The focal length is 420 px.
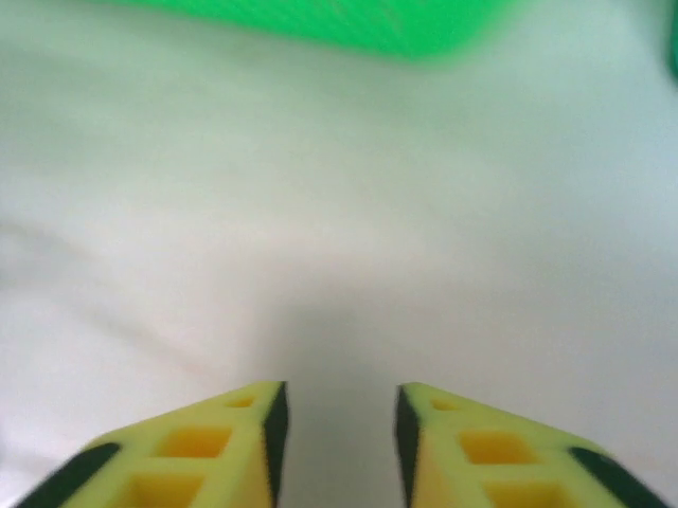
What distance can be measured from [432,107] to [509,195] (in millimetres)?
37

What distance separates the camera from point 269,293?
4.59 inches

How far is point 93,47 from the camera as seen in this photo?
12.8cm

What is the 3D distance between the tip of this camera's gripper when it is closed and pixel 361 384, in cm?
2.0

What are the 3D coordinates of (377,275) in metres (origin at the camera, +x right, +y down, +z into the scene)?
(0.012, 0.006, 0.120)

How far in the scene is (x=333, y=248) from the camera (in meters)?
0.121

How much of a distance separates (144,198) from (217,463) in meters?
0.084

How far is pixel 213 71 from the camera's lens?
0.129 metres

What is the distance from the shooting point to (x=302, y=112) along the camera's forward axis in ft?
0.421

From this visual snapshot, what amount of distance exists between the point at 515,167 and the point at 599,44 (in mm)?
57

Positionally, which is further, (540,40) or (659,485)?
(540,40)

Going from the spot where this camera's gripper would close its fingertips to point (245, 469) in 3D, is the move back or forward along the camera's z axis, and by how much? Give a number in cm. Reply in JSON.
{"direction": "back", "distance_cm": 3.5}

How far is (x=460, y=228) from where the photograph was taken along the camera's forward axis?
12.5 centimetres

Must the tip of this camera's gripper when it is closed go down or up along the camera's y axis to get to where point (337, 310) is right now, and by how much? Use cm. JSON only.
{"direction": "up", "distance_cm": 1.8}

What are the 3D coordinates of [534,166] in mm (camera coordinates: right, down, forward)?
(62, -28, 130)

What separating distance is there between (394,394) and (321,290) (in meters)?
0.035

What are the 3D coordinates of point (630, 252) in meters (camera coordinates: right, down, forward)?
(0.091, -0.001, 0.127)

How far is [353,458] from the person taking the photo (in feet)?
0.359

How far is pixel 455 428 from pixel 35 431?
4.10 inches

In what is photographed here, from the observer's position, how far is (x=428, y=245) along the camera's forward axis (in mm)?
123

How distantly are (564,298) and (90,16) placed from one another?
170 mm

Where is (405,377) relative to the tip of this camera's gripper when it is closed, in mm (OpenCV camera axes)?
(17, 0, 21)

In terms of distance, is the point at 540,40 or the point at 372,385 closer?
the point at 372,385

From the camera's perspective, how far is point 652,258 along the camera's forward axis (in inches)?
5.01
